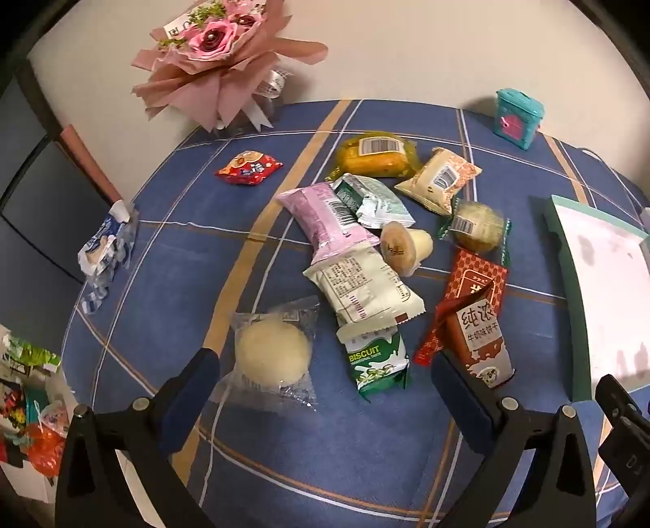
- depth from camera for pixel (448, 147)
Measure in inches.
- The depth is 11 in.
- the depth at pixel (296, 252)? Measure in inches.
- 10 in or so.
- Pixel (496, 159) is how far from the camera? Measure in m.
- 0.27 m.
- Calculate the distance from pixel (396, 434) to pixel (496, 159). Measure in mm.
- They're about 366 mm apart.
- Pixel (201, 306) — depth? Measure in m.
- About 0.24 m from the camera.
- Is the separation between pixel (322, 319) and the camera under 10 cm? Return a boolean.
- false
